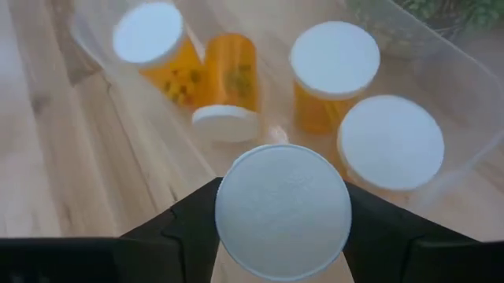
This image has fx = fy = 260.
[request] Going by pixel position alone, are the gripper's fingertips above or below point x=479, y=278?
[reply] above
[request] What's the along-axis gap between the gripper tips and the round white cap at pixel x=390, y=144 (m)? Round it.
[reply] 0.01 m
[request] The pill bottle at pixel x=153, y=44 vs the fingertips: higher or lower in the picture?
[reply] higher
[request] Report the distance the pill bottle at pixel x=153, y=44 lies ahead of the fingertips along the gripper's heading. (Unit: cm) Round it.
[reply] 7 cm
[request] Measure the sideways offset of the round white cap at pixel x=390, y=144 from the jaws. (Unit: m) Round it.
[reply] right 0.05 m
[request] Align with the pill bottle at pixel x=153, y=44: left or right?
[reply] left
